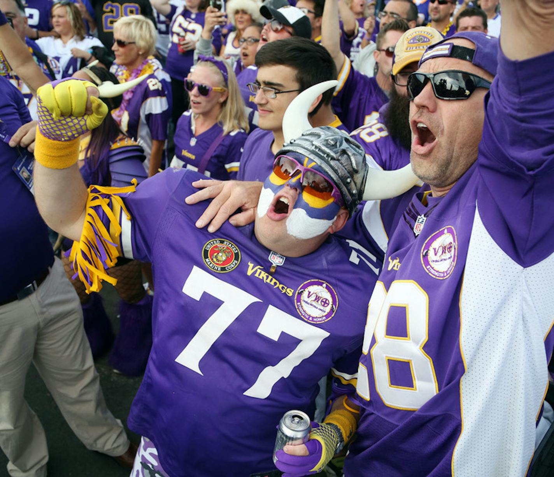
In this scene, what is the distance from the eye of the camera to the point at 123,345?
391cm

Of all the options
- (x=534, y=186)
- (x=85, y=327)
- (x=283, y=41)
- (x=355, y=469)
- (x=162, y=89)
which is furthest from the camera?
(x=162, y=89)

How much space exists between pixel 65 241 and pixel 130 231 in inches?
91.2

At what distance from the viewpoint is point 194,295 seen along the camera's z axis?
187 centimetres

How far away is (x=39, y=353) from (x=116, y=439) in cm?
75

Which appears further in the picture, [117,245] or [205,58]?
[205,58]

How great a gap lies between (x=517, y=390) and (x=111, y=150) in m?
2.70

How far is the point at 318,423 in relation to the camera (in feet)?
6.00

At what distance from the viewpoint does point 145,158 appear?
331 centimetres

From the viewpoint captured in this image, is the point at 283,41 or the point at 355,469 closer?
the point at 355,469

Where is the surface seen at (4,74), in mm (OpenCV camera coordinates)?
(-2138, -1285, 3891)

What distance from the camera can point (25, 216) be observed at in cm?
255

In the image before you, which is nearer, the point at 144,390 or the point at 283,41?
the point at 144,390

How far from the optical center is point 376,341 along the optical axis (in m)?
1.62

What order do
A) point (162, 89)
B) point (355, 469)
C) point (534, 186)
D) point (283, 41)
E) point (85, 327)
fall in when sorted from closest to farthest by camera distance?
point (534, 186) → point (355, 469) → point (283, 41) → point (85, 327) → point (162, 89)

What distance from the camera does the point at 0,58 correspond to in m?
3.69

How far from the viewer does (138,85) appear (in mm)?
5062

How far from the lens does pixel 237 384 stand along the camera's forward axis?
184 cm

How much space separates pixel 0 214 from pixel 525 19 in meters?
2.39

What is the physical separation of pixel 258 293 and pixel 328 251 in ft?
1.06

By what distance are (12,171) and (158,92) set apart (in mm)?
2831

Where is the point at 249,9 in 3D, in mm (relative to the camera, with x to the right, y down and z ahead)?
(-346, -2846, 6168)

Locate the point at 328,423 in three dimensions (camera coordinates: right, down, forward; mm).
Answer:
(191, 683, 1825)
